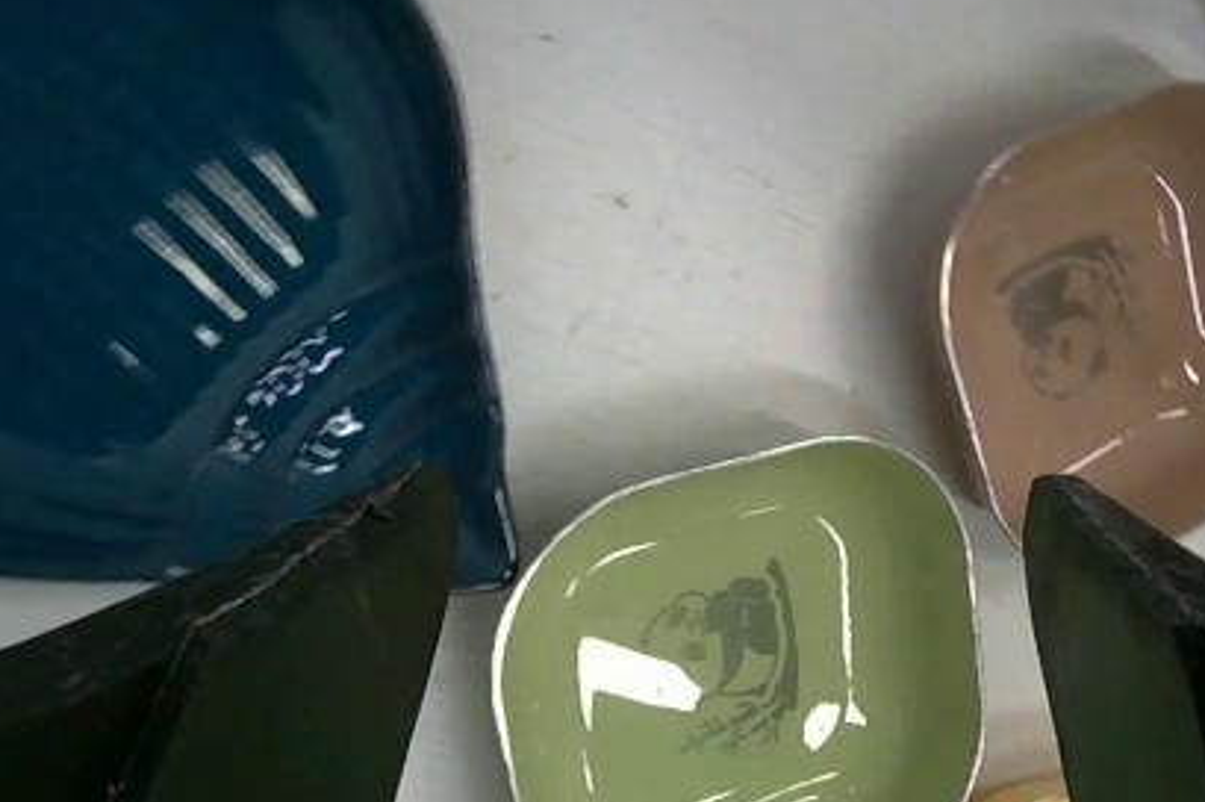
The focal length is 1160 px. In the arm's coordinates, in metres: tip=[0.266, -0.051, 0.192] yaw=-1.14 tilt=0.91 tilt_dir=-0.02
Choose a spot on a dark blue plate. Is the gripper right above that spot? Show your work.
Dark blue plate: at (119, 178)
Where the gripper would land: (463, 384)
Offset right in the image ≈ -0.072 m
Offset up in the image ≈ 0.049 m
Image right, in the arm's axes = (cos(yaw), sin(yaw)) = (cos(-1.14), sin(-1.14)) = (0.418, -0.909)
Image up, in the arm's axes = (-sin(yaw), cos(yaw)) = (0.909, 0.418)
Move = offset right × image right + offset up × image up = -0.072 × (0.418, -0.909) + 0.049 × (0.909, 0.418) = (0.014, 0.086) m
Target = tip + move = (0.266, -0.051) + (0.014, 0.086) = (0.280, 0.035) m
Length of the move = √(0.014² + 0.086²) = 0.087 m
Lined up (within 0.02 m)? 0.087 ≥ 0.02, so no
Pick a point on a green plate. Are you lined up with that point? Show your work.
Green plate: at (738, 738)
Where the gripper would land: (463, 384)
Offset right in the image ≈ 0.086 m
Offset up in the image ≈ -0.117 m
Image right, in the arm's axes = (cos(yaw), sin(yaw)) = (cos(-1.14), sin(-1.14)) = (0.418, -0.909)
Image up, in the arm's axes = (-sin(yaw), cos(yaw)) = (0.909, 0.418)
Move = offset right × image right + offset up × image up = 0.086 × (0.418, -0.909) + (-0.117) × (0.909, 0.418) = (-0.070, -0.127) m
Target = tip + move = (0.266, -0.051) + (-0.070, -0.127) = (0.196, -0.178) m
Length of the move = √((-0.070)² + (-0.127)²) = 0.145 m
Lined up (within 0.02 m)? 0.145 ≥ 0.02, so no
